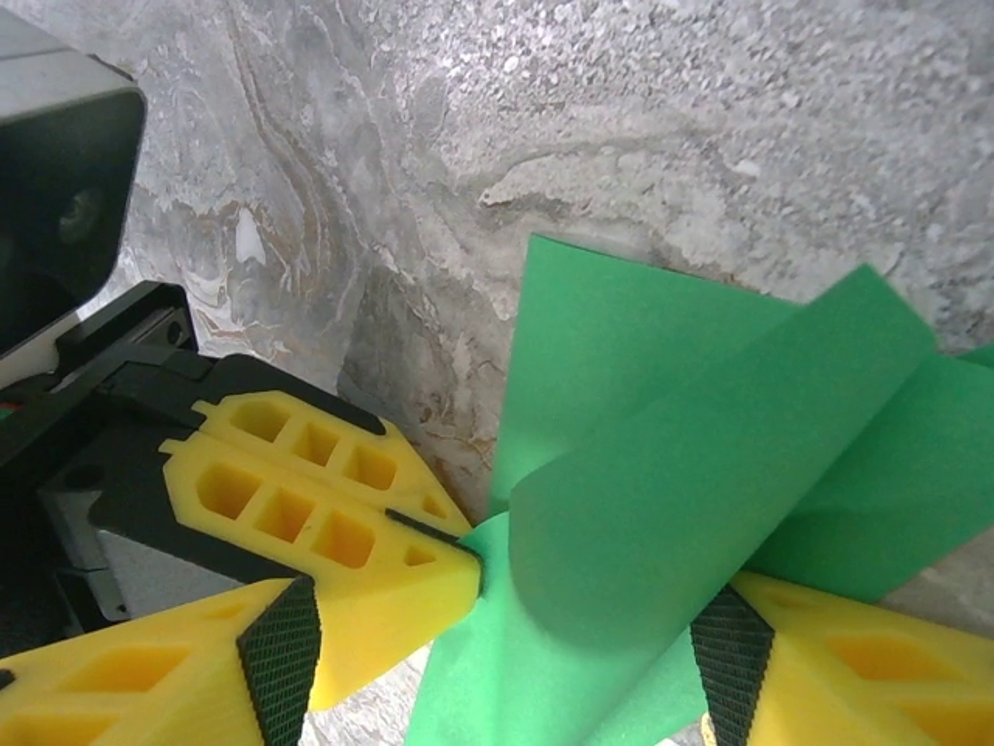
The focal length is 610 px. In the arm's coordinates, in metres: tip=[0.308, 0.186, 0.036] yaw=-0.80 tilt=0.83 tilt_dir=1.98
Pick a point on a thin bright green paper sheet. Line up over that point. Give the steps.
Thin bright green paper sheet: at (615, 333)
Where the gripper would land: (558, 574)
Offset right in the image ≈ 0.004 m
Offset up in the image ≈ 0.040 m
Image right, in the arm's axes = (cos(yaw), sin(yaw)) = (cos(-0.80), sin(-0.80)) = (0.697, -0.717)
Image up, in the arm's axes = (-sin(yaw), cos(yaw)) = (0.717, 0.697)
Move = offset right × image right + offset up × image up = 0.004 × (0.697, -0.717) + 0.040 × (0.717, 0.697) = (0.031, 0.025) m
Goal = tip + move = (0.308, 0.186) + (0.031, 0.025) = (0.339, 0.211) m
Length of the move = √(0.031² + 0.025²) = 0.040 m
Already lined up (within 0.02 m)? 0.040 ≥ 0.02, so no
